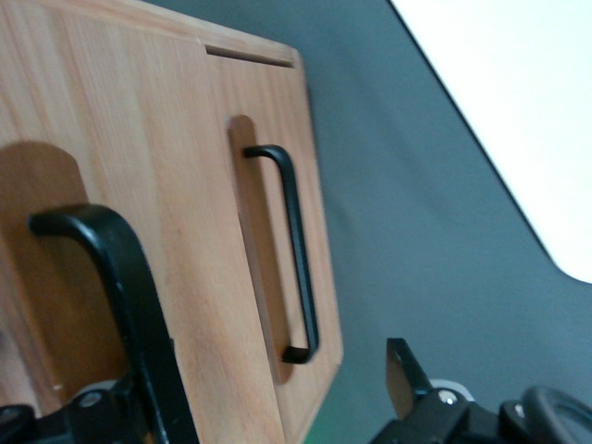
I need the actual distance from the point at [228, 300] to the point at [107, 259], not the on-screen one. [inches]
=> roughly 4.2 in
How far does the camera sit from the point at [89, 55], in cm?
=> Close to 13.0 cm.
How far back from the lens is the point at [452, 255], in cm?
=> The camera is 33.5 cm from the point at [452, 255].
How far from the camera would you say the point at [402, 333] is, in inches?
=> 15.1 in from the camera.
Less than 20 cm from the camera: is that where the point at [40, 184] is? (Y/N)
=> Y
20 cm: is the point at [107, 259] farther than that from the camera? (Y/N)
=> N
